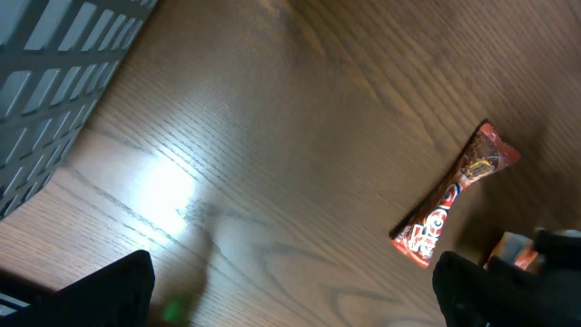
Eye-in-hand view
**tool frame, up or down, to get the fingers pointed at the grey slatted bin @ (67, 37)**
Up.

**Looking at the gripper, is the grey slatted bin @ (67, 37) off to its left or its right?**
Left.

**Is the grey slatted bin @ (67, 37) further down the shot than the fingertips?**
No.

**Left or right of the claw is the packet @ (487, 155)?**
Right.

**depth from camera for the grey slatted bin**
150 mm.

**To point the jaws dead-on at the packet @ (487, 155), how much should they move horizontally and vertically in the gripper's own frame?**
Right by 219 mm, down by 64 mm.

